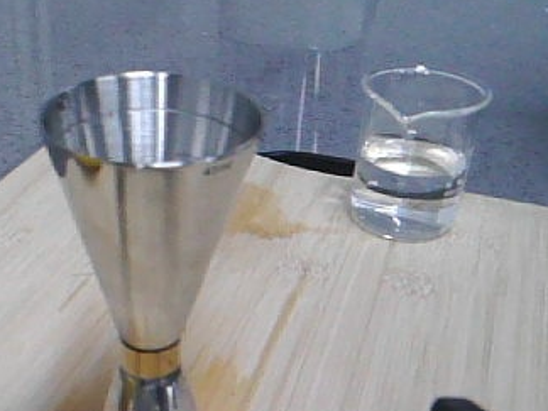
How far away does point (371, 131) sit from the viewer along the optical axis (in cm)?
34.8

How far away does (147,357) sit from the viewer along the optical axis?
19.2cm

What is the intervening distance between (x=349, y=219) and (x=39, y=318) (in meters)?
0.14

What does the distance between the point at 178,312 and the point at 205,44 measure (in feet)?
1.44

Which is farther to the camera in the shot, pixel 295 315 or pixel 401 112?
pixel 401 112

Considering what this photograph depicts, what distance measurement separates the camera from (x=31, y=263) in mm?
317

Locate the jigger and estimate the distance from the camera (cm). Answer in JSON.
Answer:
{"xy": [151, 332], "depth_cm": 18.6}

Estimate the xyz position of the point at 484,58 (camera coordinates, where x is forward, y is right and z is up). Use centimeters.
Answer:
(61.5, 14.8, 10.4)

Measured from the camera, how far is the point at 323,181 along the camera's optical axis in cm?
39.8

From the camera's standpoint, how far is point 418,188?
34.4cm

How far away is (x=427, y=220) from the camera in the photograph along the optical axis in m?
0.35

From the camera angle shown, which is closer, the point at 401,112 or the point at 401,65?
the point at 401,112

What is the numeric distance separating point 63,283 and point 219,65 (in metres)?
0.29

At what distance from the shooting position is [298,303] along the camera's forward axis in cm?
31.1

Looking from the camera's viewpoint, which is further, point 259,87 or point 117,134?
point 259,87

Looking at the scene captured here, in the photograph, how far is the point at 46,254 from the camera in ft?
1.06

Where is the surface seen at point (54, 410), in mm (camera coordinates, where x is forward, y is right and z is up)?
(252, -67, -63)

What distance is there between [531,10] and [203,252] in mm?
615
